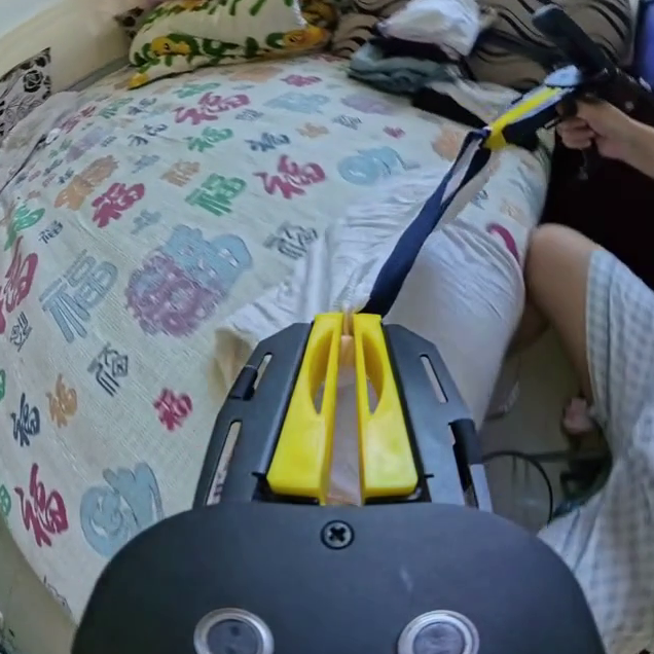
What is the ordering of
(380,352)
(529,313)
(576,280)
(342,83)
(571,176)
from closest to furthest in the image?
(380,352), (576,280), (529,313), (571,176), (342,83)

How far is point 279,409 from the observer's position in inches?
3.16

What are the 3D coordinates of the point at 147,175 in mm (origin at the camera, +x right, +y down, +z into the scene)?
(-347, -280, 442)

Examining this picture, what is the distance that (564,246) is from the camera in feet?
1.133

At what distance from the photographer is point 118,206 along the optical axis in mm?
409

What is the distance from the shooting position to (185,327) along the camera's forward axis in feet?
1.045

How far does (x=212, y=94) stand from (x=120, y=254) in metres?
0.569

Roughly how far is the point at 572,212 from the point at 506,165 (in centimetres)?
24.5

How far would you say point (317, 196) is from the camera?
0.406 metres

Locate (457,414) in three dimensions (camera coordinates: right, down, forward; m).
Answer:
(0.036, 0.025, 0.075)

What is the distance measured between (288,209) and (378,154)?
216 mm

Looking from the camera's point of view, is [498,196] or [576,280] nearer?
[576,280]

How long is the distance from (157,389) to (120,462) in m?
0.096

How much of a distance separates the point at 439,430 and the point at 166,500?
0.300 meters

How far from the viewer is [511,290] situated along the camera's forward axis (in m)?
0.354

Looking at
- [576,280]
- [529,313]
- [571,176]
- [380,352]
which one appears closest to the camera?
[380,352]

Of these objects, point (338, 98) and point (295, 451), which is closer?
point (295, 451)

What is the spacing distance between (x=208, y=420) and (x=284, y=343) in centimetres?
22.6

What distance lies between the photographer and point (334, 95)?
584mm

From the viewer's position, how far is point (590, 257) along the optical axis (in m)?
0.311

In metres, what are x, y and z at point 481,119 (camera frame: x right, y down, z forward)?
(0.375, -0.504, 0.526)

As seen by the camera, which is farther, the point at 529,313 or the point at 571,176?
the point at 571,176

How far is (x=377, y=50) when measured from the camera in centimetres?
58.2
